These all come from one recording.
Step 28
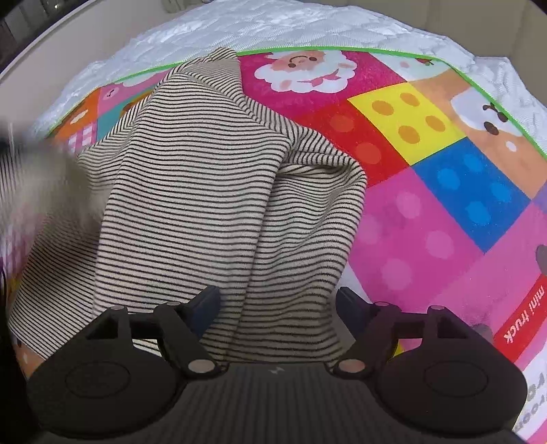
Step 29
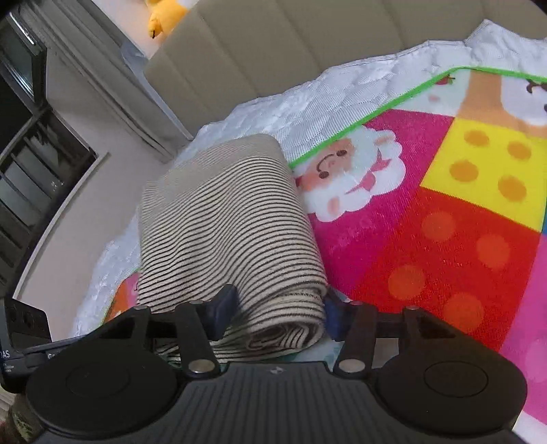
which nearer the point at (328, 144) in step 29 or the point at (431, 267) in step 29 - the point at (431, 267) in step 29
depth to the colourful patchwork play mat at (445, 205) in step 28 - 6.7 in
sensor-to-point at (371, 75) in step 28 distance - 9.6 in
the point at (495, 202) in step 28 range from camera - 6.3 in
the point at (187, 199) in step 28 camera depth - 5.6 in
